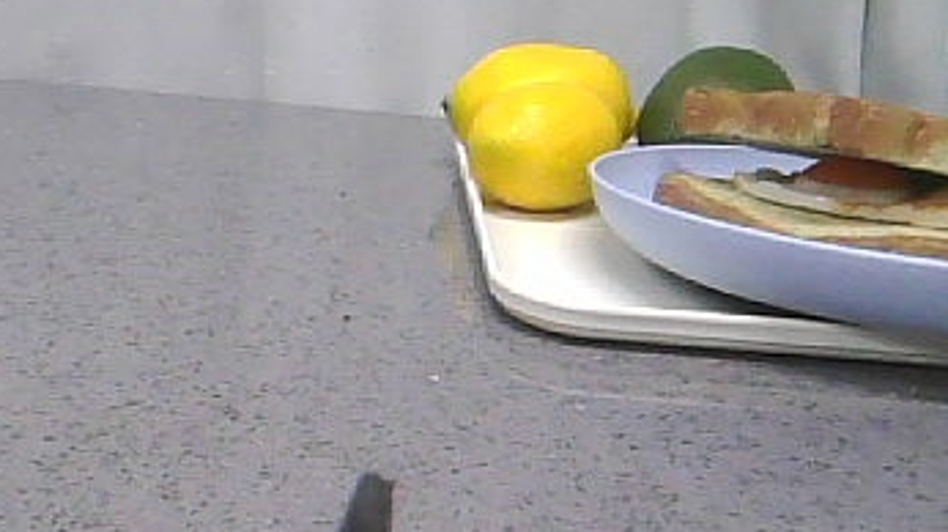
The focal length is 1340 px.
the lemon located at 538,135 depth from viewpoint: 56.8 centimeters.
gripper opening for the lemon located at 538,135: 6.6 centimeters.
